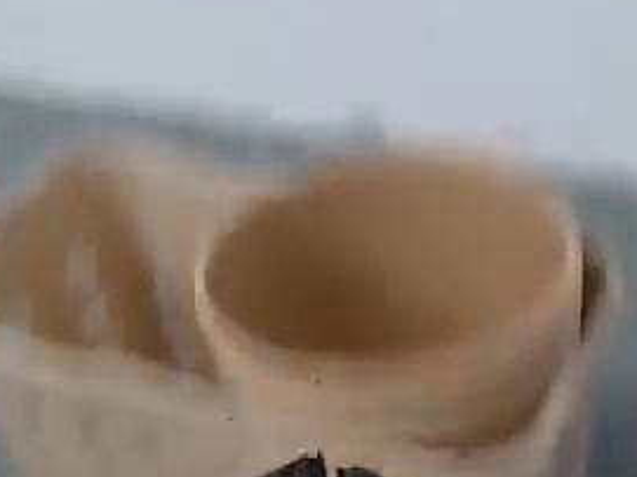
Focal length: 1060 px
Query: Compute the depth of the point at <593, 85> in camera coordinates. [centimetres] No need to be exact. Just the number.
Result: 49
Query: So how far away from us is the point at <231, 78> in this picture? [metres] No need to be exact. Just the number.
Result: 0.58
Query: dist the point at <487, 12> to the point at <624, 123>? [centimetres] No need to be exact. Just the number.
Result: 8
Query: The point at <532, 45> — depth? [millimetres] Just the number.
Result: 494
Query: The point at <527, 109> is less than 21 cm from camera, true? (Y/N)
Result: N
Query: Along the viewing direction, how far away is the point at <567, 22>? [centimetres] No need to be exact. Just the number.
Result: 48
